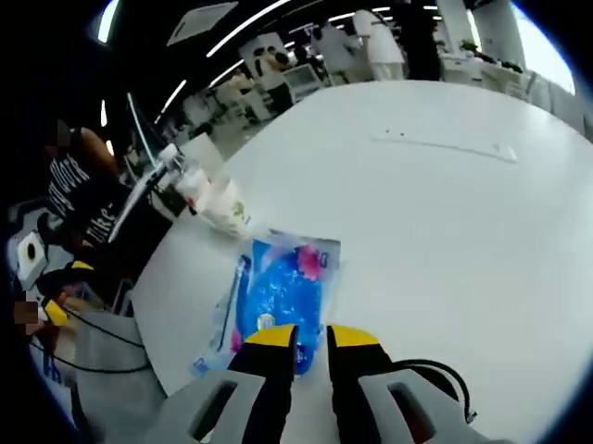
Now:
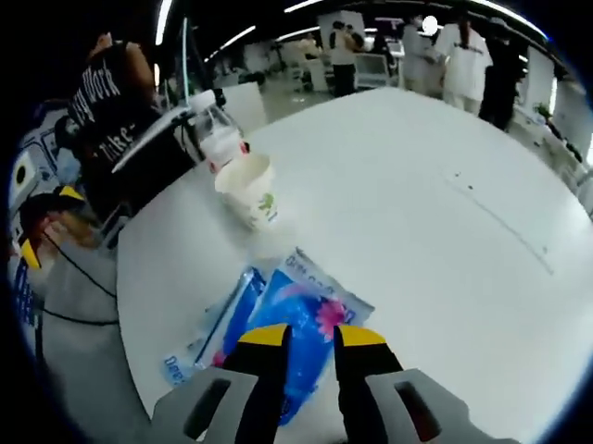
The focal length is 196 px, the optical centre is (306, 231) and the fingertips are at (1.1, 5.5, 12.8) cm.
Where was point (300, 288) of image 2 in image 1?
[278, 249]
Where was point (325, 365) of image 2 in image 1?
[322, 304]
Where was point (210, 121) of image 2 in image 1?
[179, 168]
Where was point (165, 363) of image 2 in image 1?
[194, 366]
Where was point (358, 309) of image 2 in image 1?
[328, 248]
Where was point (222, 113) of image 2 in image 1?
[186, 159]
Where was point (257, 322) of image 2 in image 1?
[254, 294]
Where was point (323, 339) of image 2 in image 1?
[310, 282]
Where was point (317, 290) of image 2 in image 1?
[291, 245]
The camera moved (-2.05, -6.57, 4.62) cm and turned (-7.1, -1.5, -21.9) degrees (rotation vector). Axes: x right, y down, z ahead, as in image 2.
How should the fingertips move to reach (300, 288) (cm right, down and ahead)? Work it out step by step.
In image 1: (278, 249)
Lens distortion: small
With the camera's turn undone = (278, 249) rotated by (7.1, 1.5, 21.9) degrees = (283, 215)
Parallax in y = 215 - 288 = -73 px
Pixels from centre = 215 - 231 = -16 px
Depth = (focal length × move down - pixels from centre × move ahead) / parallax = (196 × (-6.57) - (-16) × 4.62) / (-73) = (-1287.72 - (-73.92)) / (-73) = -1213.8 / (-73) = 16.6 cm
Right of the camera = (x - centre x) × depth / focal length = (300 - 306) × 16.6 / 196 = -0.5 cm
Down from the camera = (y - centre y) × depth / focal length = (288 - 231) × 16.6 / 196 = 4.8 cm
Offset = (right, down, depth) - fingertips = (-0.5, 4.8, 16.6) - (1.1, 5.5, 12.8) = (-1.6, -0.7, 3.8) cm
Between the fingers? no
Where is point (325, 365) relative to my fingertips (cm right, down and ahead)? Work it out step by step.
In image 1: (322, 304)
Lens distortion: too large to triangulate
Estimated depth ≈ 14.0 cm
Right of the camera ≈ 1.7 cm
Down from the camera ≈ 11.7 cm
Offset = (right, down, depth) - fingertips = (1.7, 11.7, 14.0) - (1.1, 5.5, 12.8) = (0.6, 6.2, 1.2) cm
Between the fingers? no
